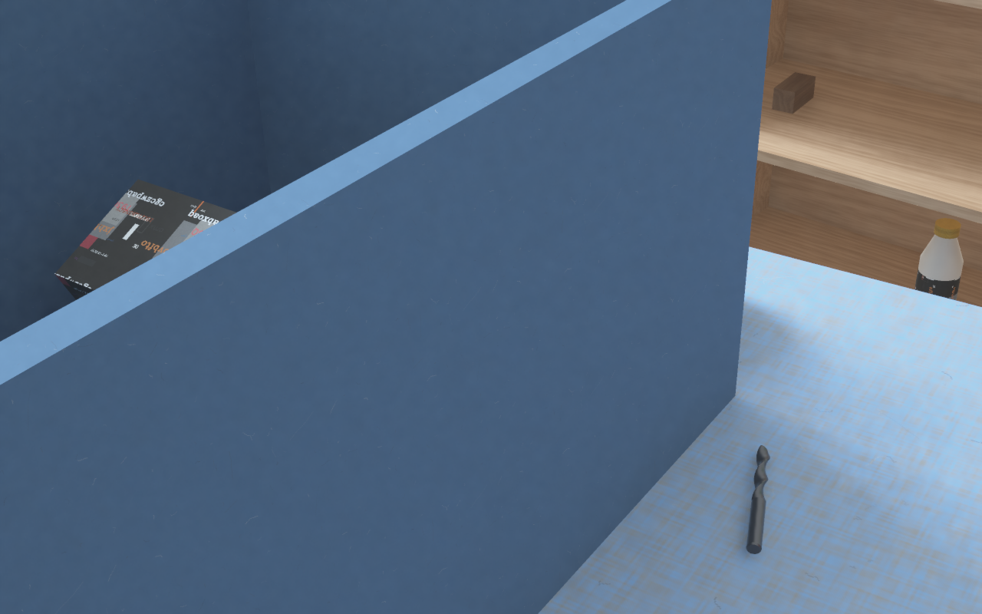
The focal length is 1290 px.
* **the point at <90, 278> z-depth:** 558 millimeters
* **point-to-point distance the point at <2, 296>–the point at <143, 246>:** 90 millimeters
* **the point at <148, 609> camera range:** 310 millimeters
